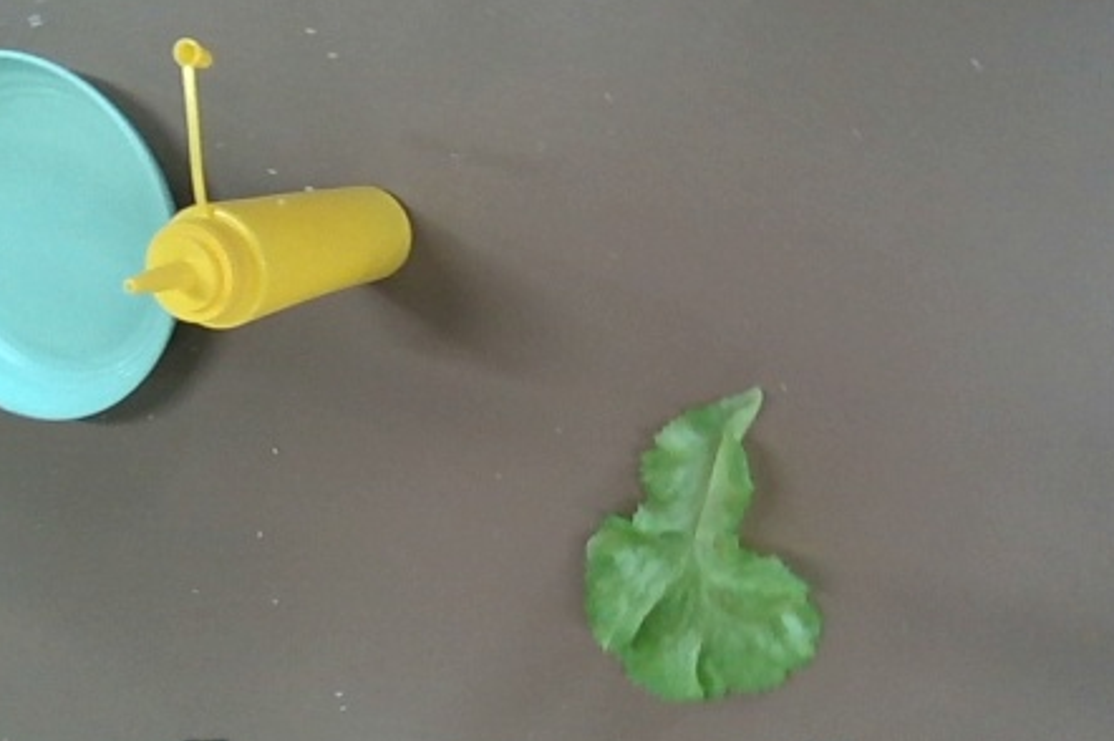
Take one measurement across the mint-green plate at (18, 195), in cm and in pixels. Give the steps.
Actual size ≈ 19.7 cm
Edge pixels: (22, 54), (22, 414)
Size in the image = 414 − 54 = 360 px
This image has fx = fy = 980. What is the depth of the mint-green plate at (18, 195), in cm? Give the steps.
Depth = focal length × actual size ÷ size in the image = 980 × 19.7 ÷ 360 = 53.6 cm
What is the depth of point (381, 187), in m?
0.491
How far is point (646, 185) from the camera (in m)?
0.457
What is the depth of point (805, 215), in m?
0.443
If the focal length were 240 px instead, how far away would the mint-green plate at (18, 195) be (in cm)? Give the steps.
Depth = focal length × actual size ÷ size in the image = 240 × 19.7 ÷ 360 = 13.1 cm
